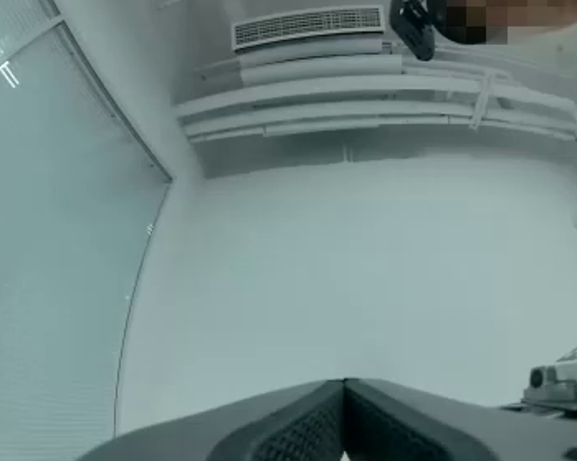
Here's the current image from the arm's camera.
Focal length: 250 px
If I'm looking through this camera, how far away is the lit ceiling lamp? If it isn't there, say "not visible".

not visible

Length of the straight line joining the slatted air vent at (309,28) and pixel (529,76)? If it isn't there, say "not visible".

1.737 meters

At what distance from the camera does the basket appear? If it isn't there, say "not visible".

not visible

